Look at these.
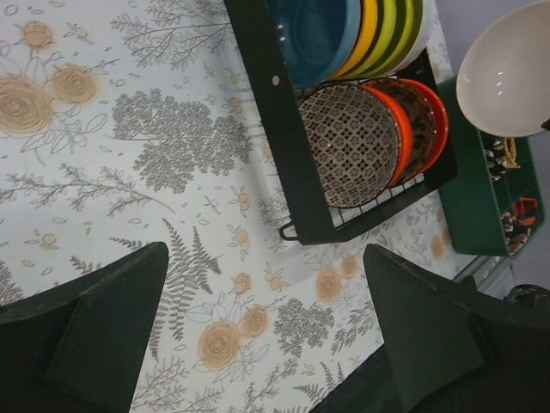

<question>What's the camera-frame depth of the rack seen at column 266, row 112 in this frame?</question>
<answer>12.2 inches from the camera.</answer>
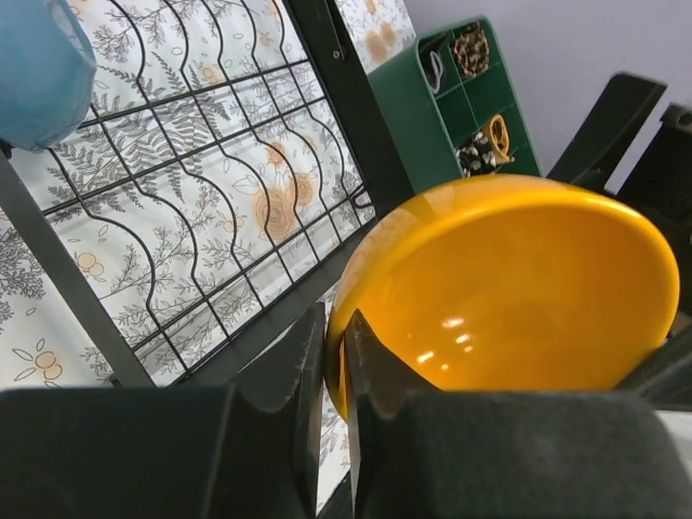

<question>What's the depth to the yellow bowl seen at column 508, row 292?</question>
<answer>Its depth is about 6.7 inches.</answer>
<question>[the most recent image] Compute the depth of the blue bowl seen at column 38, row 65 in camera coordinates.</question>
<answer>It's roughly 6.7 inches from the lens.</answer>
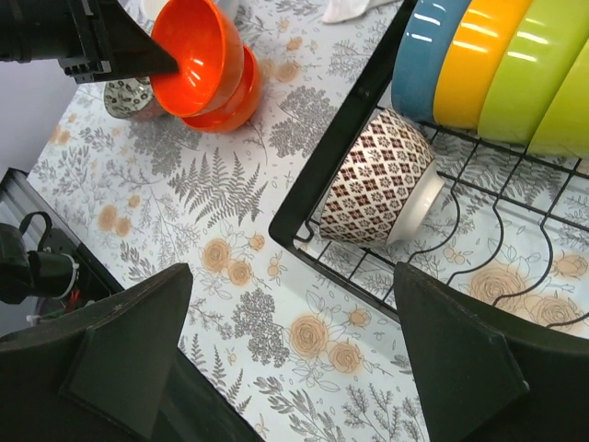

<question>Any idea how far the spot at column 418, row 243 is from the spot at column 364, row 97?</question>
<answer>Somewhere around 5.5 inches.</answer>
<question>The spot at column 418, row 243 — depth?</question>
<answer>Estimated at 12.9 inches.</answer>
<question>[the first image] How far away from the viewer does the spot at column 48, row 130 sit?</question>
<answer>It's 9.2 inches away.</answer>
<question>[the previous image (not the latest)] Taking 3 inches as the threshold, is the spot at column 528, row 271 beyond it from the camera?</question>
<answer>yes</answer>
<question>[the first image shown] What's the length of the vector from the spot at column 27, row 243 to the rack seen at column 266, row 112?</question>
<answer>Straight line: 8.4 inches.</answer>
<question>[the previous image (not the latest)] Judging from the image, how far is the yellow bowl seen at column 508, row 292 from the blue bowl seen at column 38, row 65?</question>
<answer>~8.3 inches</answer>
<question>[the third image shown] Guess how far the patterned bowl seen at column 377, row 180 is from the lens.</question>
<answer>About 9.4 inches.</answer>
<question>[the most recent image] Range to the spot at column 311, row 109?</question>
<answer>16.2 inches or so.</answer>
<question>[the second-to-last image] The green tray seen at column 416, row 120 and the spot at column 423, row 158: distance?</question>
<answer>Close to 1.6 inches.</answer>
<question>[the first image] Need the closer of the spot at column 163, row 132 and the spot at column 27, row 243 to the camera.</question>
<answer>The spot at column 27, row 243 is closest.</answer>
